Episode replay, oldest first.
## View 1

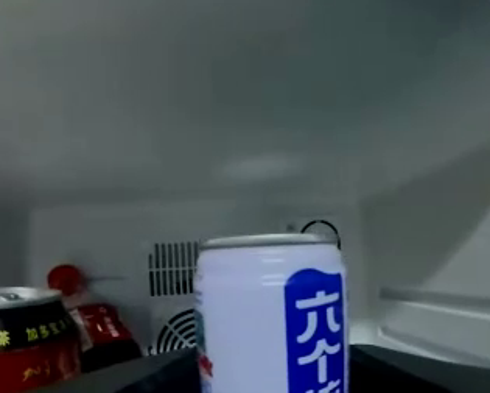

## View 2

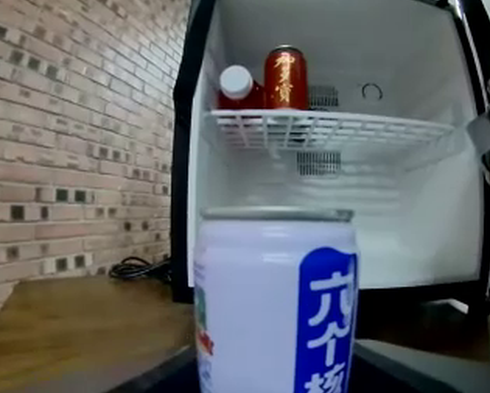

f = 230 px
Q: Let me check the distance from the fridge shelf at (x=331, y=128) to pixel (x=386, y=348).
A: About 34.2 centimeters.
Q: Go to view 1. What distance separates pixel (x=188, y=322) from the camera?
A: About 22.3 centimeters.
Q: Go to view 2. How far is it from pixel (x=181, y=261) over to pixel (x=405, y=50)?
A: About 56.9 centimeters.
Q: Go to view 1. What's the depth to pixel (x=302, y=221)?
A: About 25.3 centimeters.
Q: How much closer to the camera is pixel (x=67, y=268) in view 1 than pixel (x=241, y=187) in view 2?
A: 25.0 centimeters.
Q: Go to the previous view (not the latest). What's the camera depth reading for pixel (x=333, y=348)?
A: About 5.5 centimeters.
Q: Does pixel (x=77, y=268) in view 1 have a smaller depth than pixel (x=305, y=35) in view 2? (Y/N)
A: Y.
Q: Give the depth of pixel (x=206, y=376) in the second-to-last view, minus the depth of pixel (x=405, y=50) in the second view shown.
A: -33.2 centimeters.
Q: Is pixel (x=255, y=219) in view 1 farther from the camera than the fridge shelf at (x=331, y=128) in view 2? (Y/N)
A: N.
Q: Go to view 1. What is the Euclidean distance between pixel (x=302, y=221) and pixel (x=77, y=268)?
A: About 25.9 centimeters.
